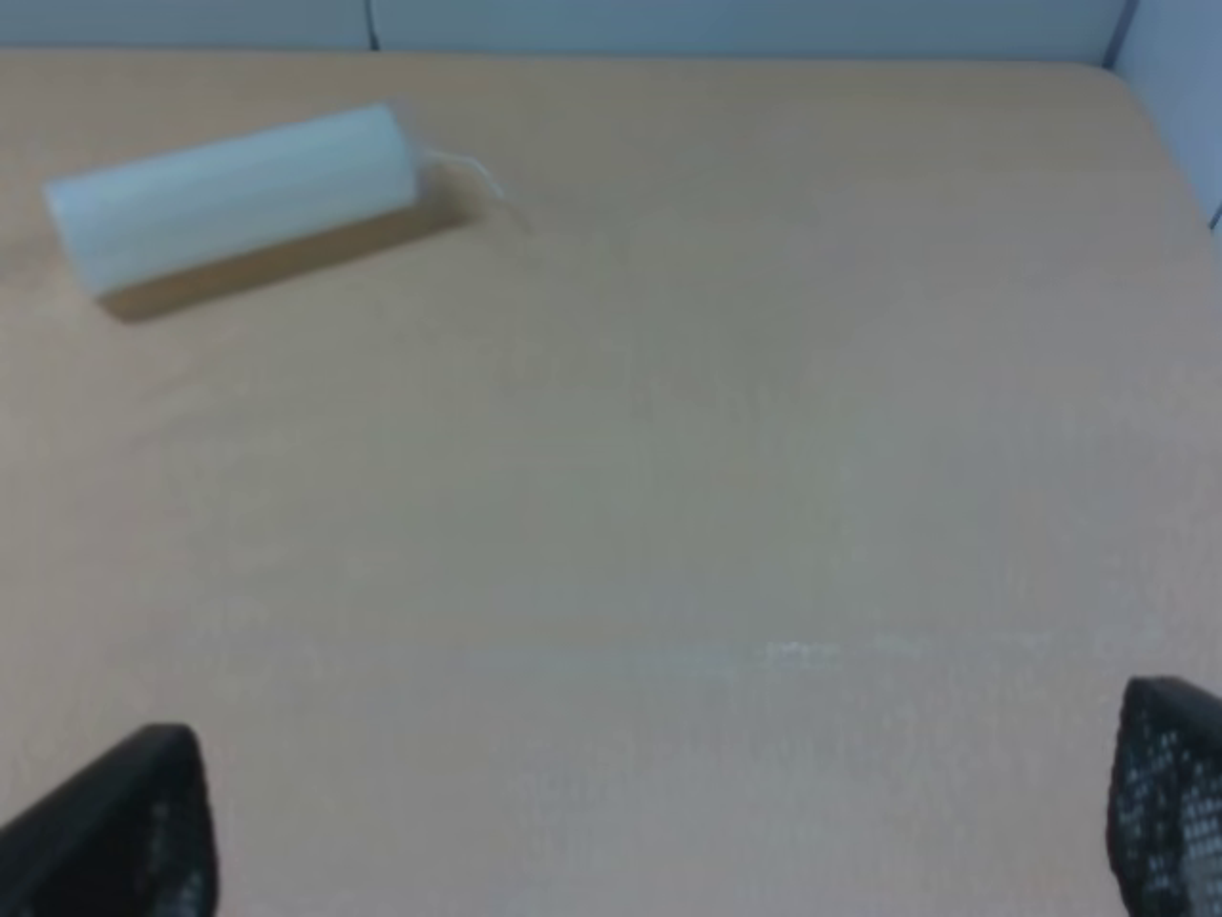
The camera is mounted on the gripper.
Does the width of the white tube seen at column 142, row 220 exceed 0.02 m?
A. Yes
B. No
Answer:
A.
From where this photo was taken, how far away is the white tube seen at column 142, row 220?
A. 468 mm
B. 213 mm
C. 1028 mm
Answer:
A.
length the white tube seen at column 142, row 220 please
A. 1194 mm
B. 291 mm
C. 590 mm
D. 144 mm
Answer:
D.
